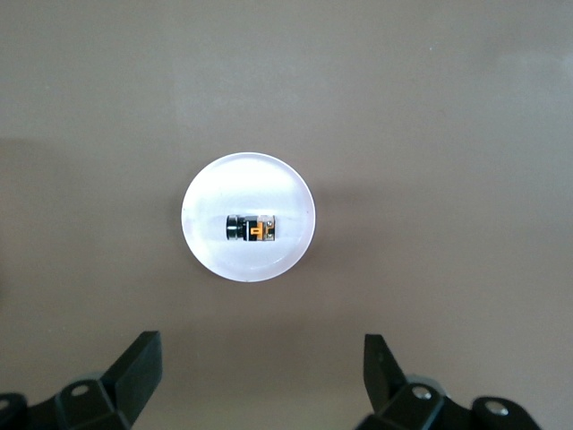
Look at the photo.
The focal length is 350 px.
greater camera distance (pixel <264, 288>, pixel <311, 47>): pixel <264, 288>
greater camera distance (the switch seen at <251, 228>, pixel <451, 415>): switch seen at <251, 228>
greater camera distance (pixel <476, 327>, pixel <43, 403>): pixel <476, 327>
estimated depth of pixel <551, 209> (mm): 538
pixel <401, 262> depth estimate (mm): 536
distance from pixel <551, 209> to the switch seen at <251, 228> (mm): 470
